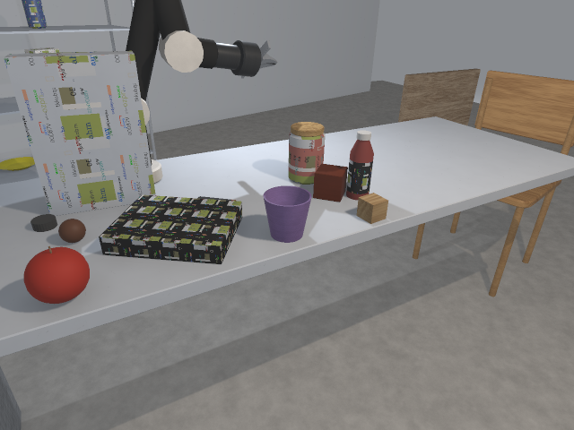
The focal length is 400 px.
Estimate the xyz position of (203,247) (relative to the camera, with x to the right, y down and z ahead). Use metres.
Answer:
(-0.136, 0.053, 0.649)

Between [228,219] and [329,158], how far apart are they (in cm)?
48.9

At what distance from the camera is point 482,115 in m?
1.902

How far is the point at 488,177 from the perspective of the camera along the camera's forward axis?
101.4 centimetres

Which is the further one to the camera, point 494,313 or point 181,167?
point 494,313

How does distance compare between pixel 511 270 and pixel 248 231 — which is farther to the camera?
pixel 511 270

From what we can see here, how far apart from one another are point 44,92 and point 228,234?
1.329 feet

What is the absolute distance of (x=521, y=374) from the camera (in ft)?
4.505

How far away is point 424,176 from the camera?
1.017m

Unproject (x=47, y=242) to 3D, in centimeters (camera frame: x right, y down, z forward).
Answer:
(-42.4, 4.9, 71.2)

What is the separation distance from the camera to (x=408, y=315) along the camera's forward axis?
162.0cm

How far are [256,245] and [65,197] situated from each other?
0.398 metres

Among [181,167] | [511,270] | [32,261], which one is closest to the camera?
[32,261]

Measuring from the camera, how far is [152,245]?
25.90 inches

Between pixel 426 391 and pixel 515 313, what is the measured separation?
2.022 ft

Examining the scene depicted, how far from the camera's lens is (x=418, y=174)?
1.027m

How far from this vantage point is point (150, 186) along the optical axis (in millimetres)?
848

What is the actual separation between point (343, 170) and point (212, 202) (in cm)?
29.4

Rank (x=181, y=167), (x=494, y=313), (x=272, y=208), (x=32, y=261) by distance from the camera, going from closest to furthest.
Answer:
(x=32, y=261)
(x=272, y=208)
(x=181, y=167)
(x=494, y=313)

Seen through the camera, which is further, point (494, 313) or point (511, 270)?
point (511, 270)

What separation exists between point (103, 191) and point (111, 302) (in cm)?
31.9

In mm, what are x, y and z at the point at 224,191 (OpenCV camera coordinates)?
(-142, -54, 916)

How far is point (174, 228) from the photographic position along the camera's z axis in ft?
2.256
